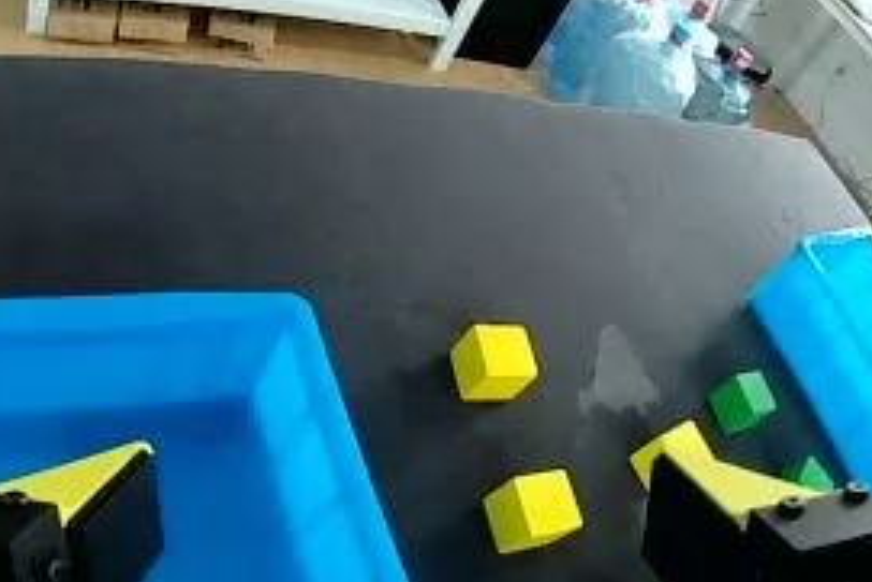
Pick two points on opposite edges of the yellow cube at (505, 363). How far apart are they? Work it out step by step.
Physical size ≈ 4.1 cm
Endpoints: (455, 363), (535, 363)
Apparent size = 535 - 455 = 80 px
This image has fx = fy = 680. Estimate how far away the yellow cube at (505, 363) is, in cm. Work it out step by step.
Depth = focal length · physical size / apparent size = 680 · 4.1 / 80 = 34.8 cm
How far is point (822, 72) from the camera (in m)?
2.885
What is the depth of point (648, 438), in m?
0.368
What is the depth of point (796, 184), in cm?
72.1
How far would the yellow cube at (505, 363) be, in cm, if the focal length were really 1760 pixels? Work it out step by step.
Depth = focal length · physical size / apparent size = 1760 · 4.1 / 80 = 90.2 cm
